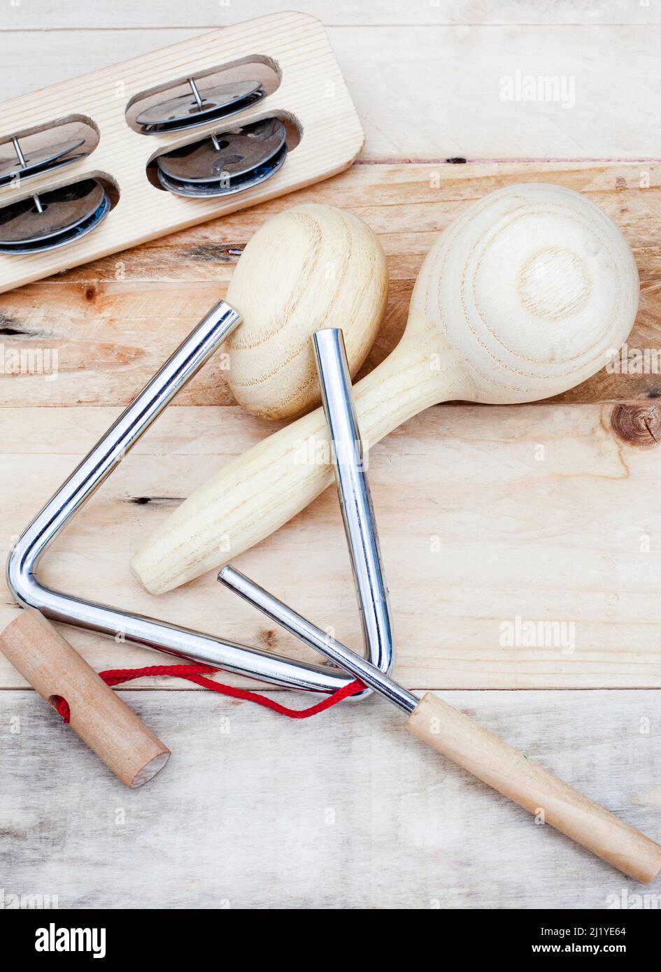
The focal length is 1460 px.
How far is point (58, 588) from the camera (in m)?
0.492
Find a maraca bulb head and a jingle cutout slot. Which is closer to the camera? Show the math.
Maraca bulb head: pixel (530, 291), depth ≈ 46.1 cm
Jingle cutout slot: pixel (204, 96), depth ≈ 53.6 cm
Comparison: 46.1 < 53.6
Closer: maraca bulb head
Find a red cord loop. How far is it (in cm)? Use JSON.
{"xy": [221, 688], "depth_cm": 47.3}
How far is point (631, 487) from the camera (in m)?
0.502
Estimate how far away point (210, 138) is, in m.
0.534
